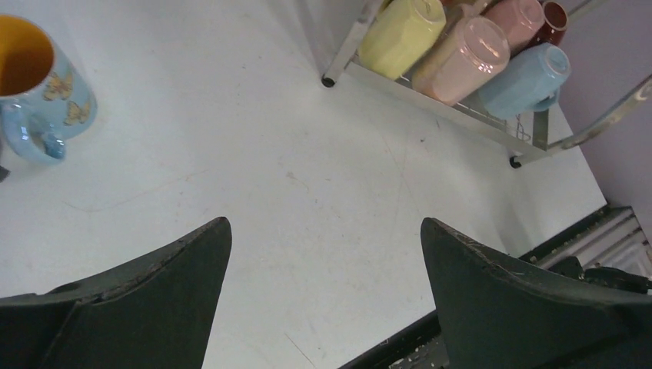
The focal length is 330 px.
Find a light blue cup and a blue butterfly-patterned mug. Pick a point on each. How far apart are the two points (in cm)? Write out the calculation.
Light blue cup: pixel (521, 90), depth ~ 49.4 cm
Blue butterfly-patterned mug: pixel (48, 105), depth ~ 32.1 cm
Difference across the image ~ 56.9 cm
Depth difference = 49.4 - 32.1 = 17.3 cm
Total distance = sqrt(difference across the image**2 + depth difference**2) = sqrt(56.9**2 + 17.3**2) = 59.5 cm
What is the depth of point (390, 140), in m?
0.54
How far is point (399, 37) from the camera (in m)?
0.42
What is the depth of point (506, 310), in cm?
7.9
